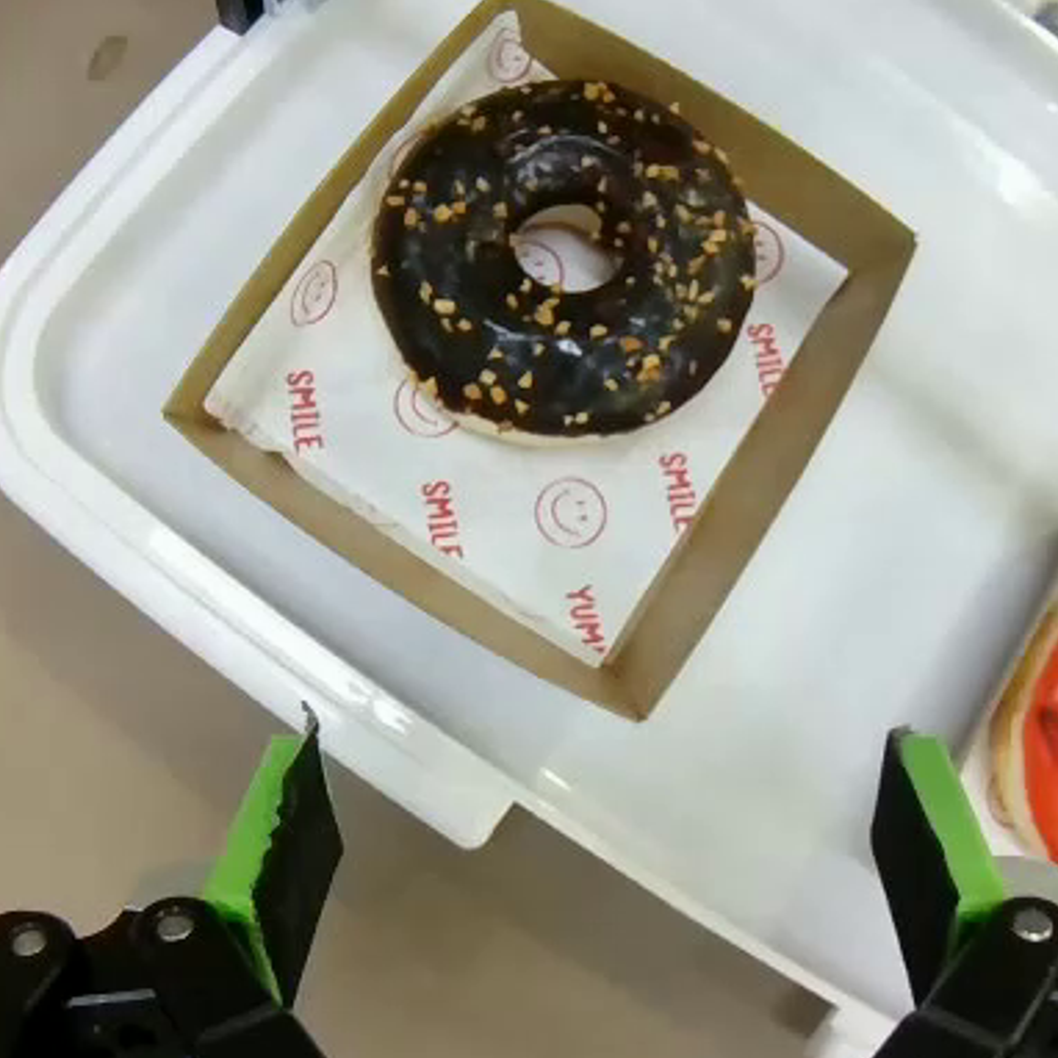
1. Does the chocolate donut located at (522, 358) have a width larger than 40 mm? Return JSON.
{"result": true}
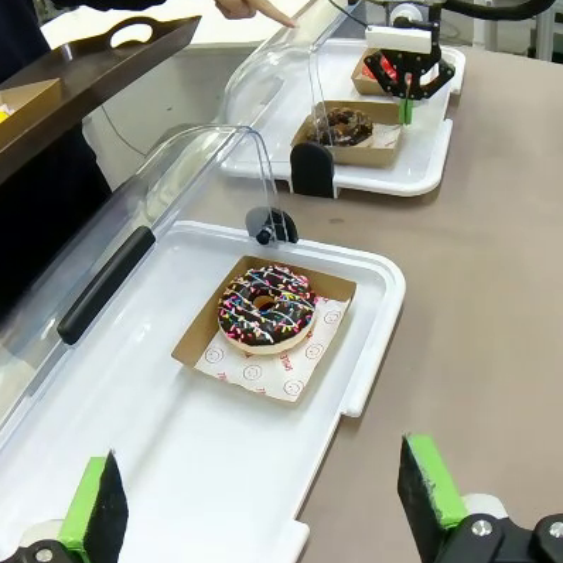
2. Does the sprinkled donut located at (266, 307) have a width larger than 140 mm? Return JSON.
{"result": false}
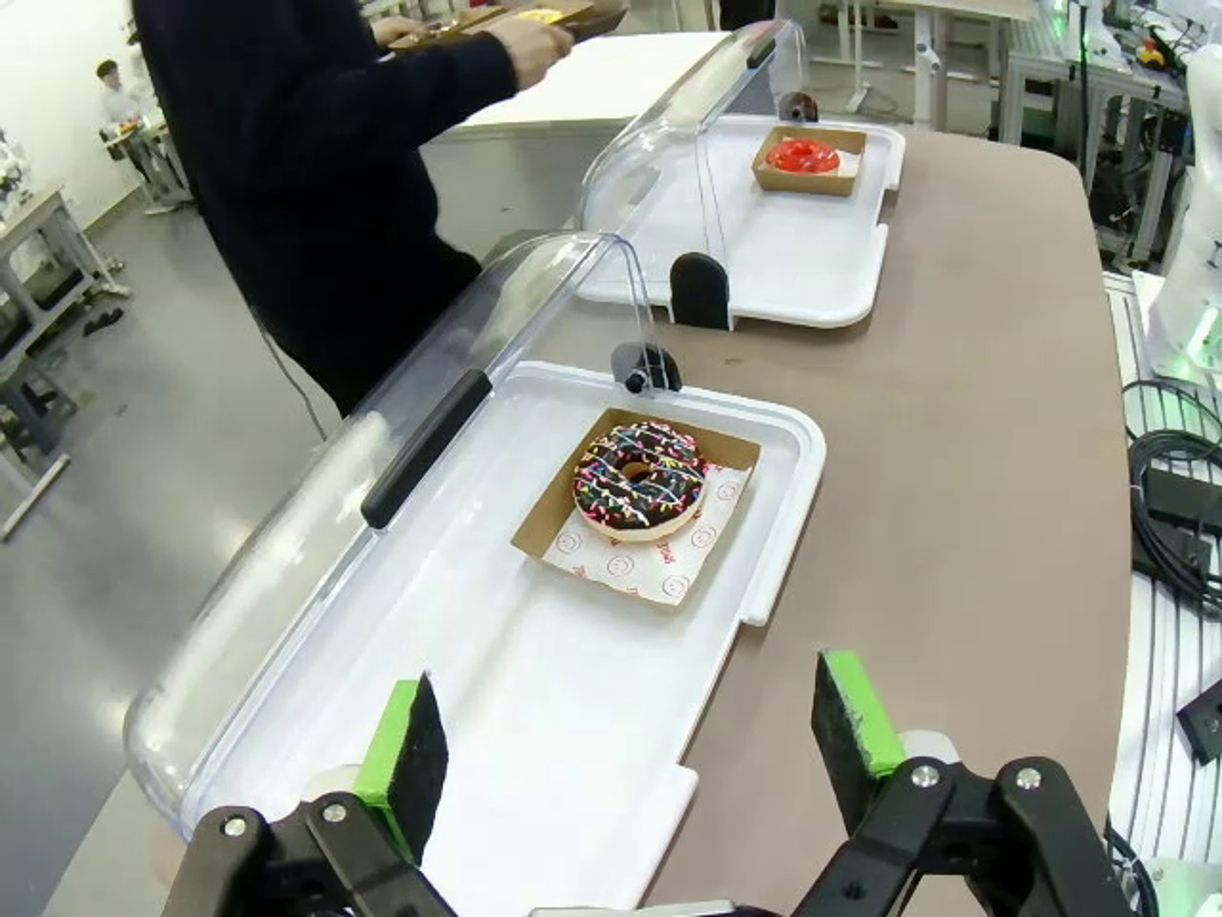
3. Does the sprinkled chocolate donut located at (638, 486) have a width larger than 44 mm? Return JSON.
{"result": true}
